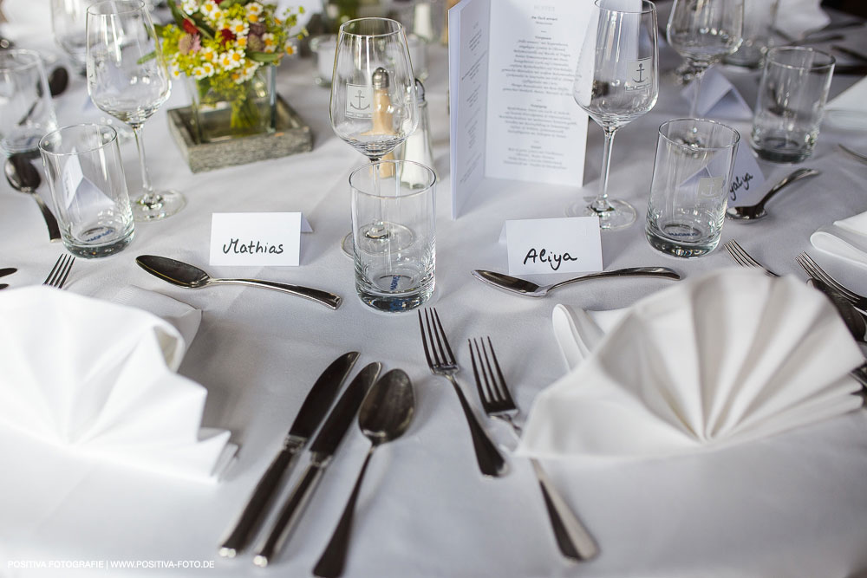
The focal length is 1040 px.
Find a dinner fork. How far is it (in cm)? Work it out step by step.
Position in the image: (507, 413)
Opposite edges: (469, 340), (583, 559)
Size in pixels = √((583 − 469)² + (559 − 340)²) = 247 px
Physical size ≈ 16.9 cm
Distance = focal length × physical size ÷ size in pixels = 1040 × 16.9 ÷ 247 = 71.2 cm
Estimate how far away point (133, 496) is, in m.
0.711
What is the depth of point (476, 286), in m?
0.918
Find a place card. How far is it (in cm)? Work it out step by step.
Position in the image: (257, 238)
Opposite edges: (211, 240), (311, 231)
Size in pixels = √((311 − 211)² + (240 − 231)²) = 100 px
Physical size ≈ 9.2 cm
Distance = focal length × physical size ÷ size in pixels = 1040 × 9.2 ÷ 100 = 95.7 cm
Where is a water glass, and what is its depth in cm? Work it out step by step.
Position in the image: (398, 235)
Opposite edges: (391, 160), (396, 311)
Size in pixels = √((396 − 391)² + (311 − 160)²) = 151 px
Physical size ≈ 12.6 cm
Distance = focal length × physical size ÷ size in pixels = 1040 × 12.6 ÷ 151 = 86.8 cm
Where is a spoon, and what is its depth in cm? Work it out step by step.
Position in the image: (544, 289)
Opposite edges: (472, 276), (675, 272)
Size in pixels = √((675 − 472)² + (276 − 272)²) = 203 px
Physical size ≈ 17.7 cm
Distance = focal length × physical size ÷ size in pixels = 1040 × 17.7 ÷ 203 = 90.7 cm
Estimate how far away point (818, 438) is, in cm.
75.0
